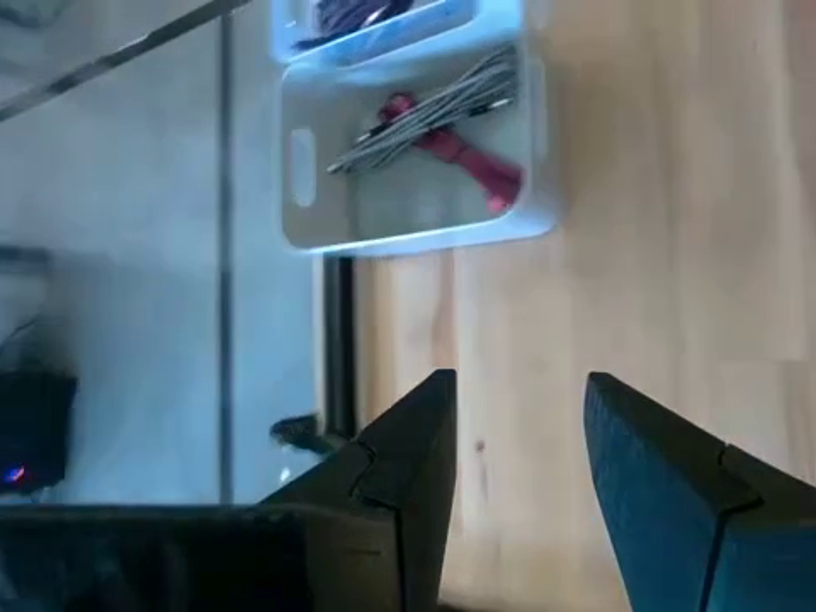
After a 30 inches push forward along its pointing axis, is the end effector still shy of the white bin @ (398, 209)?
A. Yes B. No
B
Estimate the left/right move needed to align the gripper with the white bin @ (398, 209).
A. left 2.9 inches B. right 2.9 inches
A
